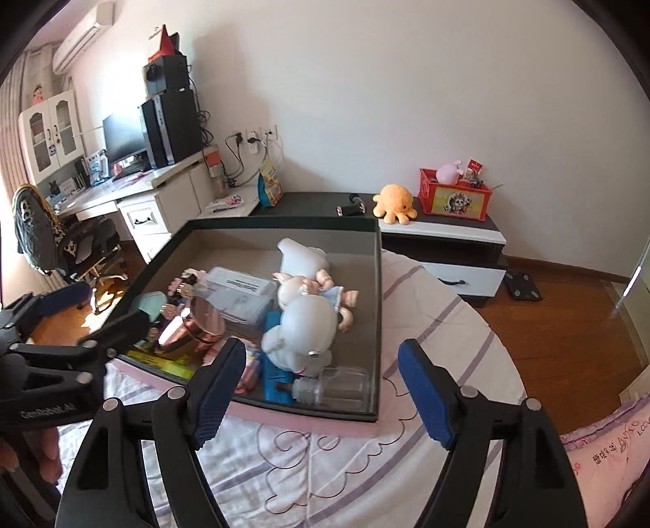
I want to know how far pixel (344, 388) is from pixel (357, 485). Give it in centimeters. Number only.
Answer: 8.1
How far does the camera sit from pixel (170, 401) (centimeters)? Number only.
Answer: 6.4
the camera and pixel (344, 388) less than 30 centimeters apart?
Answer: Yes.
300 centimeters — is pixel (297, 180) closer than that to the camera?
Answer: Yes.
